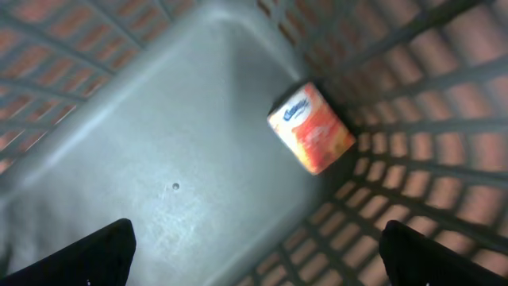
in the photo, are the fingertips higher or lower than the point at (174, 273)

The fingertips are higher in the photo.

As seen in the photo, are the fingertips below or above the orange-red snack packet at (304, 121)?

The fingertips appear below the orange-red snack packet at (304, 121) in the photo.

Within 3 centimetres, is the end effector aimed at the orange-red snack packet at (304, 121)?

No

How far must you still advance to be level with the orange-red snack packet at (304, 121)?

Close to 6.1 inches.

